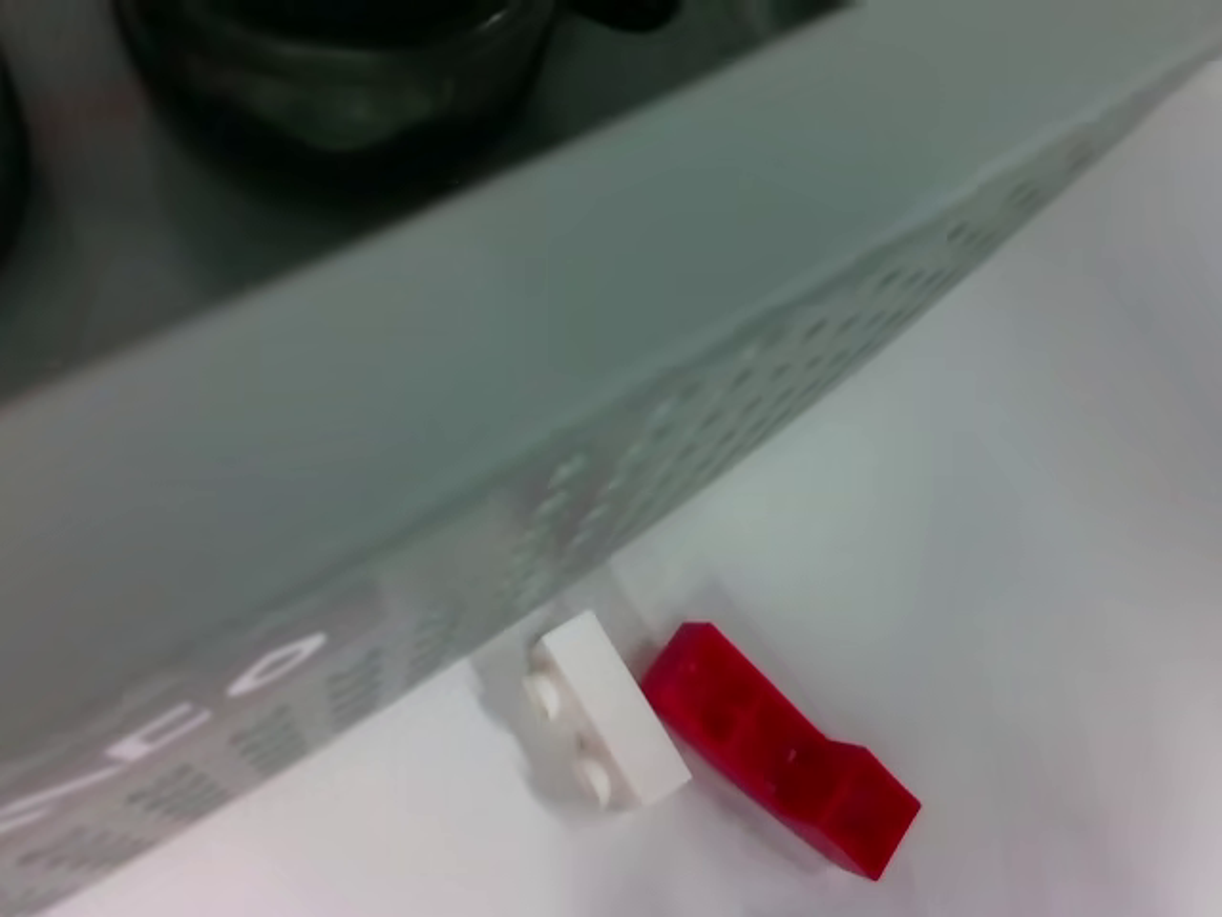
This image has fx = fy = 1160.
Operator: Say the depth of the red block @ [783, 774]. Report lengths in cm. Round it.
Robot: Looks like 19 centimetres.
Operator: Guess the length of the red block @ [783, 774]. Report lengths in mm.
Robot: It comes to about 49 millimetres.
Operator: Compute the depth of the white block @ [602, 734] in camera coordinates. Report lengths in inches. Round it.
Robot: 7 inches, roughly.
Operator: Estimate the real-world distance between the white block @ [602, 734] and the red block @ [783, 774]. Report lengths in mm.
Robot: That's roughly 33 millimetres.
